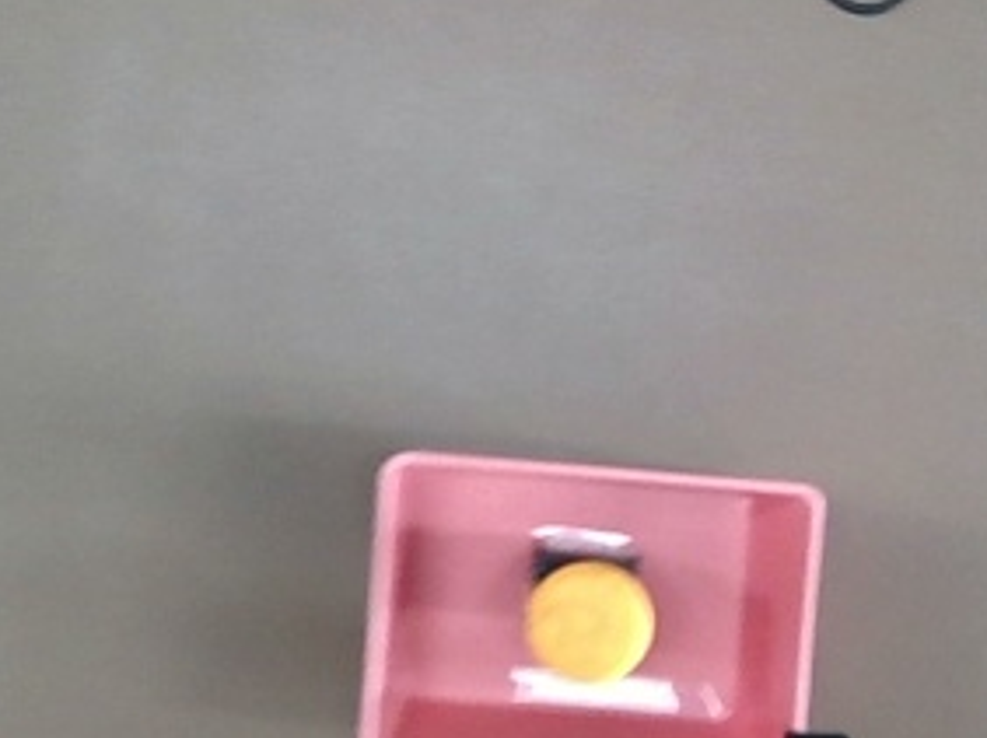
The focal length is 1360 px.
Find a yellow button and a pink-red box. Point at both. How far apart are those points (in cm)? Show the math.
Yellow button: pixel (589, 620), depth ≈ 43.1 cm
Pink-red box: pixel (463, 715), depth ≈ 49.7 cm
Gap across the image ≈ 6.6 cm
Depth gap = 49.7 - 43.1 = 6.6 cm
Total distance = √(gap across the image² + depth gap²) = √(6.6² + 6.6²) = 9.3 cm
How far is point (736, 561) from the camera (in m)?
0.51
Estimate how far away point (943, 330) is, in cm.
51.3
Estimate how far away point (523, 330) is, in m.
0.51
